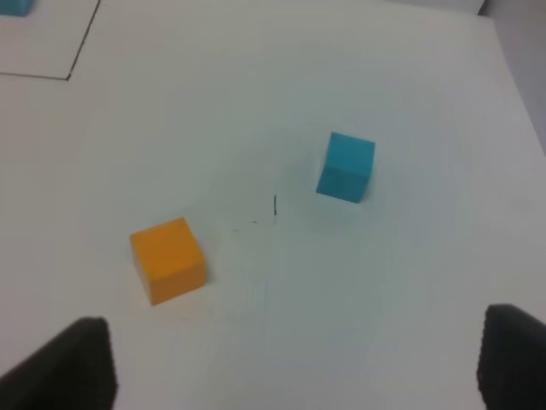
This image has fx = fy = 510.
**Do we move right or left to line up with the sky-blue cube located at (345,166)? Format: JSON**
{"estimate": "right"}

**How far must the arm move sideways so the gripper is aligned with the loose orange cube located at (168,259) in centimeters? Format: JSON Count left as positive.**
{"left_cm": 7.5}

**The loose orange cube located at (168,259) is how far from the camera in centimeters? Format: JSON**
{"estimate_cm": 35.7}

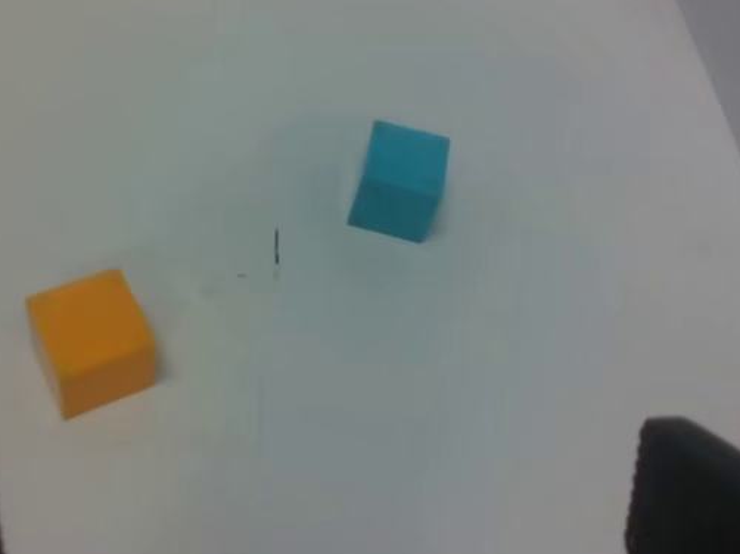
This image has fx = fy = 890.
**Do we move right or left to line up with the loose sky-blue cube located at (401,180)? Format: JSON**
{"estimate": "right"}

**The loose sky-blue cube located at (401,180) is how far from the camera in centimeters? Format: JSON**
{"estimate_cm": 43.4}

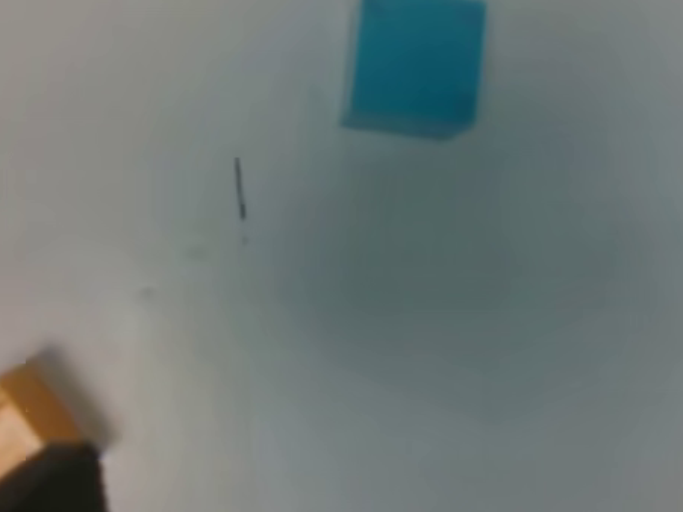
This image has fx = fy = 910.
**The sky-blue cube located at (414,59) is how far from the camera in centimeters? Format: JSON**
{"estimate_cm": 28.8}

